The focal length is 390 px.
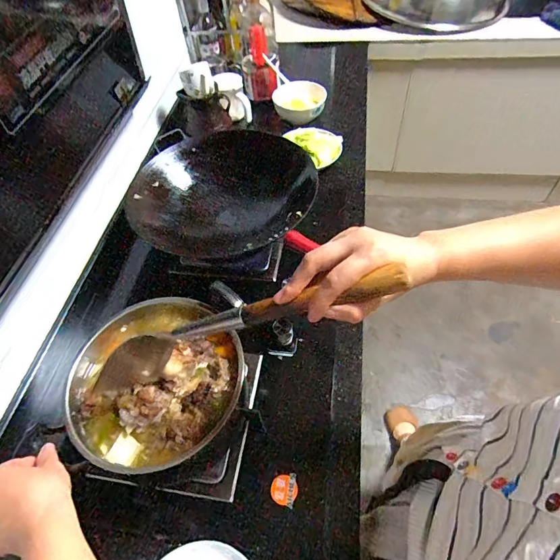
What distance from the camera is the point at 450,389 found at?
1441 mm

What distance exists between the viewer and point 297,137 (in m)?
1.017

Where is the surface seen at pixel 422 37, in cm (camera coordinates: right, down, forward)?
(51.0, -87.1, 139.6)

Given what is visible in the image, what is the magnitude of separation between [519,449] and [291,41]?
5.504 feet

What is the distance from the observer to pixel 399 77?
1539 millimetres

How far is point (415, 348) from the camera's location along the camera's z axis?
4.876ft

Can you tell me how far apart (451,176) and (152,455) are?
180.7 cm

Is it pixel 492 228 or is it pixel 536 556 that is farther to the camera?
pixel 492 228

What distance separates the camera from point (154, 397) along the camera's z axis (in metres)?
0.530

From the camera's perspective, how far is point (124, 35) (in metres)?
0.782

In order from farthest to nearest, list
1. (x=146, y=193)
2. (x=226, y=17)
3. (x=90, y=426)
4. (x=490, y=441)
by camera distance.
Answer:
1. (x=226, y=17)
2. (x=146, y=193)
3. (x=90, y=426)
4. (x=490, y=441)

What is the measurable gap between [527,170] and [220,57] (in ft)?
5.742

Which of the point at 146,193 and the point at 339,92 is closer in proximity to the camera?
the point at 146,193

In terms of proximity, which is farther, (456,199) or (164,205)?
(456,199)

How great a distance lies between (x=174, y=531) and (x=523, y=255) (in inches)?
22.39

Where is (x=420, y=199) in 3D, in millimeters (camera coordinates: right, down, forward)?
(694, -398, 1917)

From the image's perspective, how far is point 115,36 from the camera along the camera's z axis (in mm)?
773

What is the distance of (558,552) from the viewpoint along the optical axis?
0.709ft

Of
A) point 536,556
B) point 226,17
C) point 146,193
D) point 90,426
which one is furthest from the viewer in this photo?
point 226,17

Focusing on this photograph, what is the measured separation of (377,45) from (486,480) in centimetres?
154.0

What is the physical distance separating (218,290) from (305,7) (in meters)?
1.546

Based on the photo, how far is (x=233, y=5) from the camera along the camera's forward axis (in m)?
1.185

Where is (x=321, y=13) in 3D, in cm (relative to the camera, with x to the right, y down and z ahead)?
(16.5, -106.3, 154.9)
